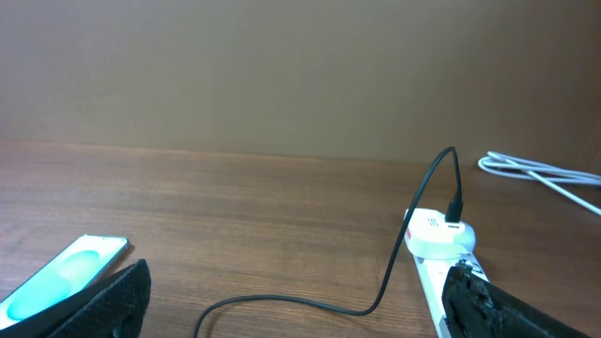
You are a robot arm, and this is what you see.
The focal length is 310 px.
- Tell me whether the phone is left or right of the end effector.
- Left.
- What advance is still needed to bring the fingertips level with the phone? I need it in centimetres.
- 18.7 cm.
